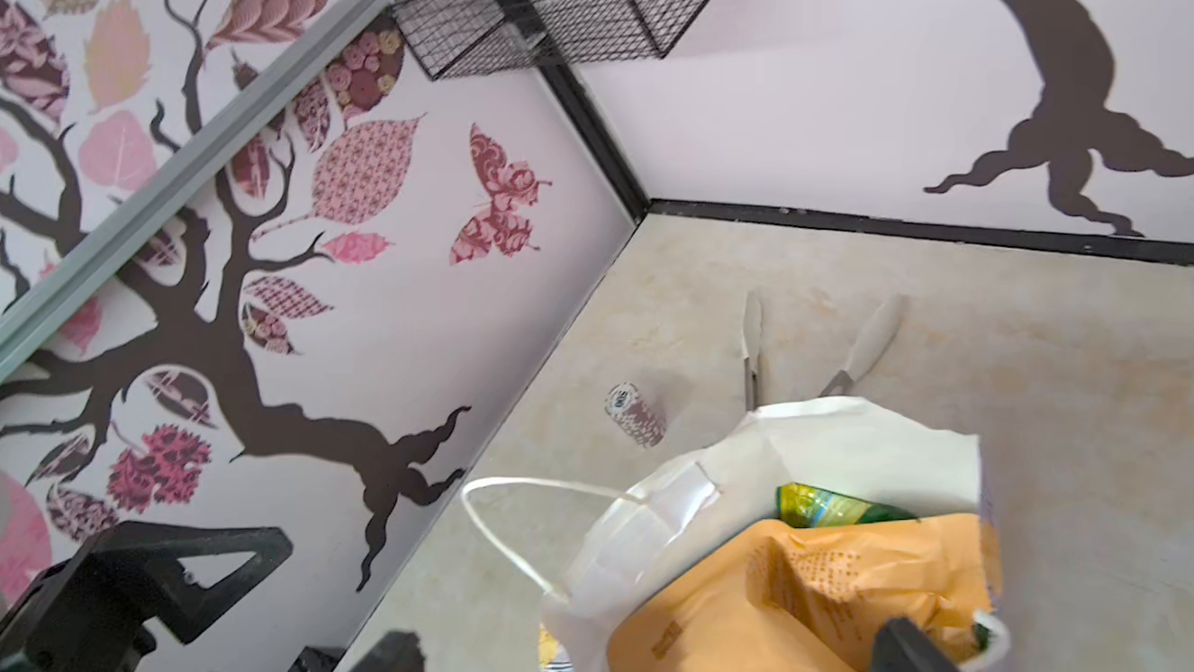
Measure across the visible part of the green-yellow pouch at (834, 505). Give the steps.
Physical size: about 6.5 cm
Edge pixels: (777, 505), (890, 505)
Apparent size = 890 - 777 = 113 px
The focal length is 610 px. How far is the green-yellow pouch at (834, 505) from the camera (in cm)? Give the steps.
Distance from the camera = focal length * physical size / apparent size = 610 * 6.5 / 113 = 35.1 cm
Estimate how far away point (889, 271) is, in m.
0.66
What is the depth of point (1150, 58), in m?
0.47
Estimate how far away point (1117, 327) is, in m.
0.51
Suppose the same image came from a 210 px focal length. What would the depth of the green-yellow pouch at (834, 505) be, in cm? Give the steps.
Distance from the camera = focal length * physical size / apparent size = 210 * 6.5 / 113 = 12.1 cm
